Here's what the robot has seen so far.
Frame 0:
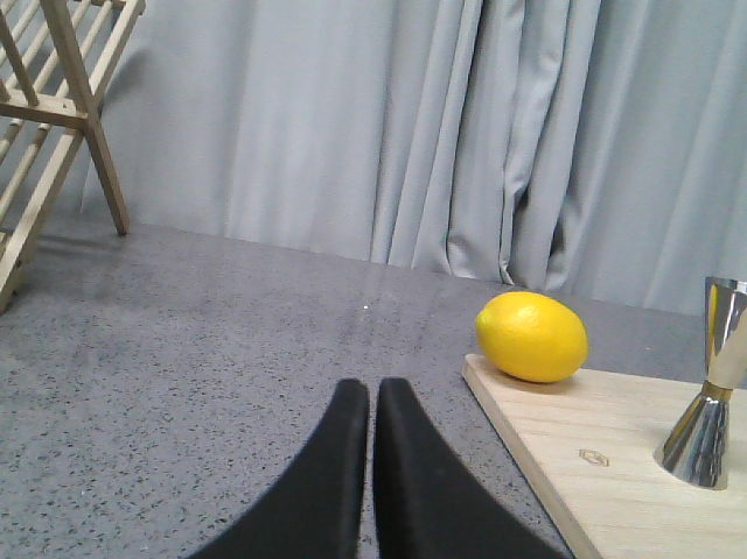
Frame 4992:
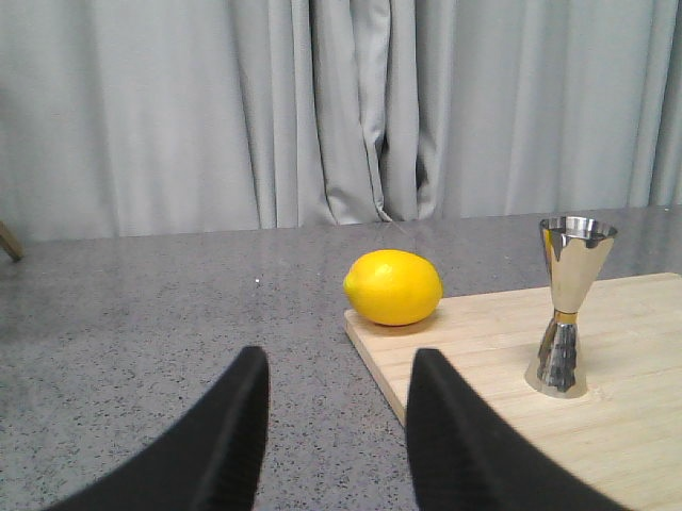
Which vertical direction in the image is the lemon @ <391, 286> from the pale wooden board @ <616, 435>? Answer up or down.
up
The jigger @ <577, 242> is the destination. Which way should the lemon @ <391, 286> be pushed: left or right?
right
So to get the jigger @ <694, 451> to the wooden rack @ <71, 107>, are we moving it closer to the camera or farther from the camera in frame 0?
farther
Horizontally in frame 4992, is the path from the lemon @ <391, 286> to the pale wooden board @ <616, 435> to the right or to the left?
right
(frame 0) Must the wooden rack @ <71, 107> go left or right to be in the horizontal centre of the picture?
right
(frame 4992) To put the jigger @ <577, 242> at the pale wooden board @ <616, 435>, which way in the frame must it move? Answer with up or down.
down
